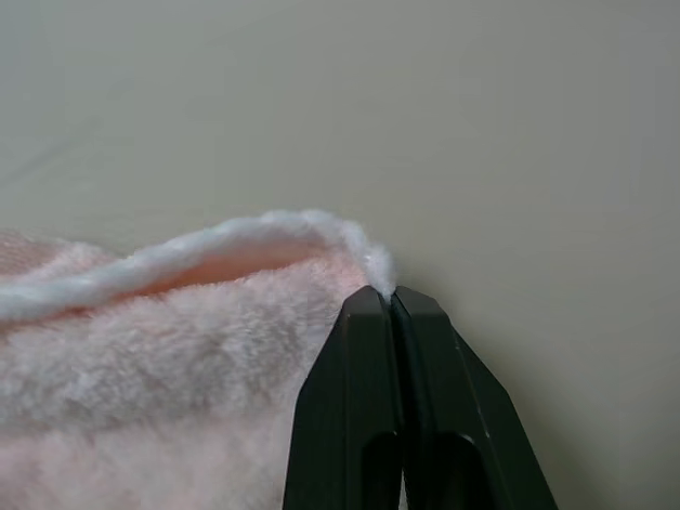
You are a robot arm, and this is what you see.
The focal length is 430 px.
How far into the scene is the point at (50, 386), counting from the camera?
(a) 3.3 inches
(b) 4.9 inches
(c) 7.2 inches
(a) 3.3 inches
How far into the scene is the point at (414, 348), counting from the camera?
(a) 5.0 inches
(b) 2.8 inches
(b) 2.8 inches
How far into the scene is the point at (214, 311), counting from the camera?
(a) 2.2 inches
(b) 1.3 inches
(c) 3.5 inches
(c) 3.5 inches
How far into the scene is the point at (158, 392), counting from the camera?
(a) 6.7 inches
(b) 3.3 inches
(b) 3.3 inches
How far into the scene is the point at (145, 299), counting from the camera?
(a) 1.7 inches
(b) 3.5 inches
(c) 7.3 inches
(b) 3.5 inches
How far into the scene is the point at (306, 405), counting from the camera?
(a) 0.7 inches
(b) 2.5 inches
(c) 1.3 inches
(b) 2.5 inches
